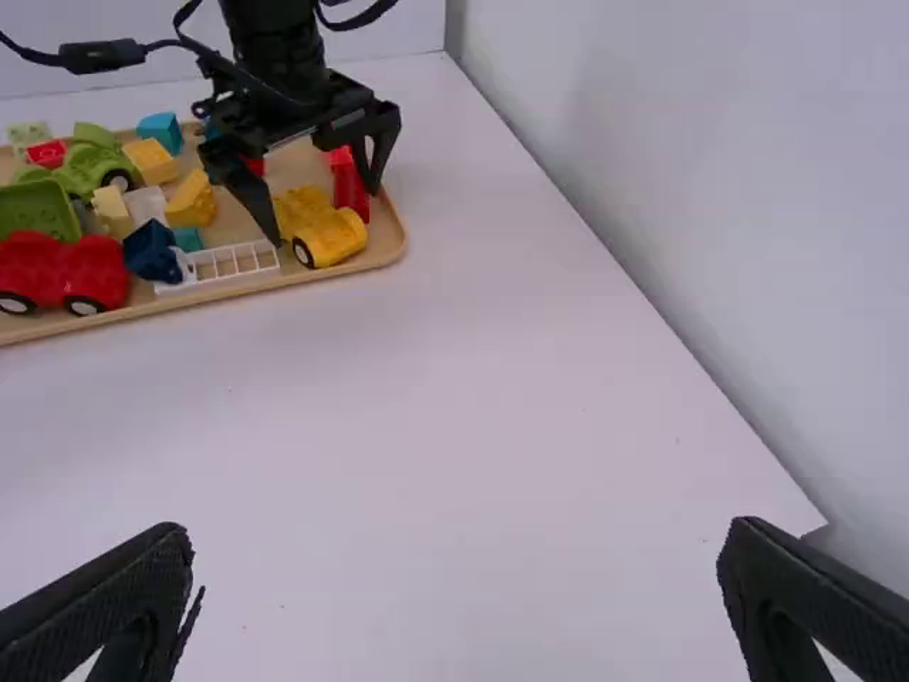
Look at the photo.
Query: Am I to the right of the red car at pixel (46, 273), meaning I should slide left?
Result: Yes
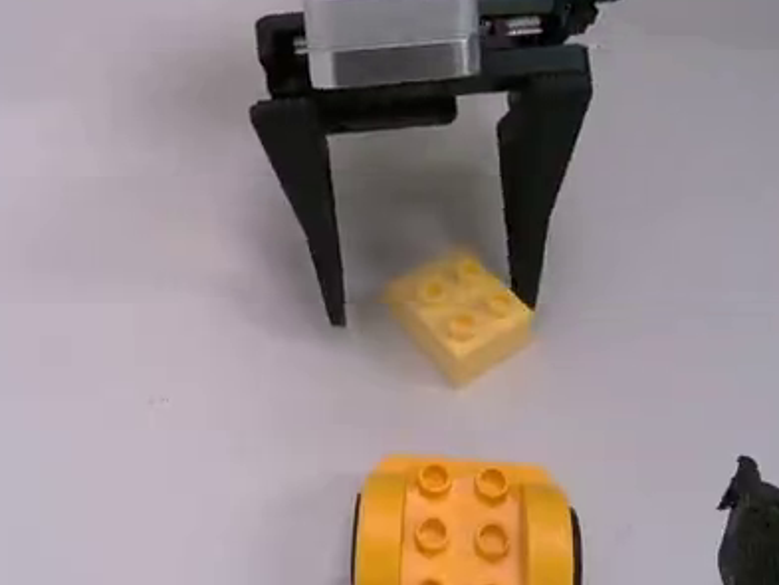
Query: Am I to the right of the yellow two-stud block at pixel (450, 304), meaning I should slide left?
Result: No
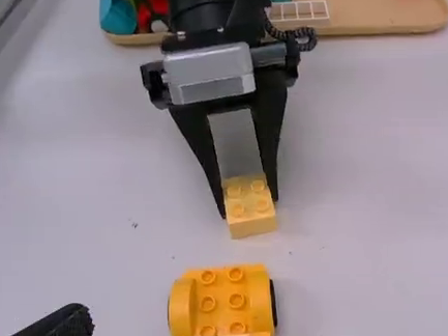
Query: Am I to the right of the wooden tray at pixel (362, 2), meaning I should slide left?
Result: No
